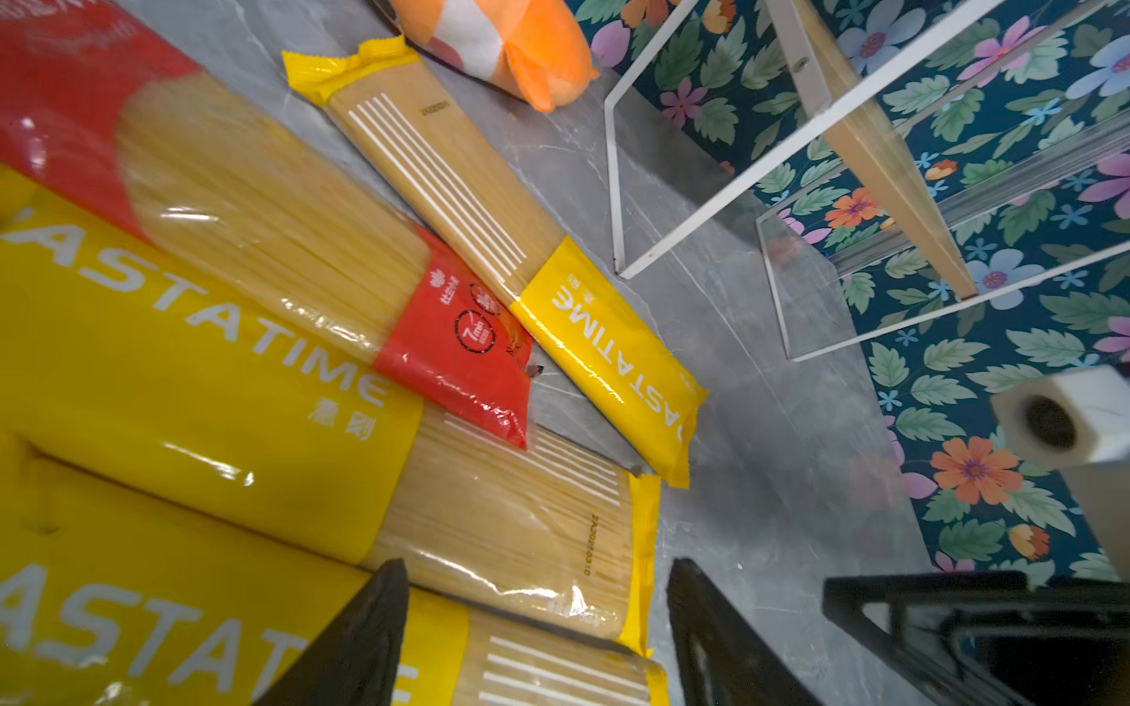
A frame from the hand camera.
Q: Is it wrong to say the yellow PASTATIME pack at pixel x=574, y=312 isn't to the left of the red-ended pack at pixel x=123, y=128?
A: no
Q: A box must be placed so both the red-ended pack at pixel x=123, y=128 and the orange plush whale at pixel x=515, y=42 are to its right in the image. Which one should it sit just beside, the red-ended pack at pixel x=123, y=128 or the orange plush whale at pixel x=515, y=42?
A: the red-ended pack
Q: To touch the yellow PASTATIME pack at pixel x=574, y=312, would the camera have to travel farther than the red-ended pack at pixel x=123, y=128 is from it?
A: yes
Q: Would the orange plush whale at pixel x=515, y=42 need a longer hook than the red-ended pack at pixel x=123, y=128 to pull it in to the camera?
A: yes
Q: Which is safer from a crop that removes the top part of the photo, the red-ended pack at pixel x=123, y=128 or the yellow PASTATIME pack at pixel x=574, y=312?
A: the yellow PASTATIME pack
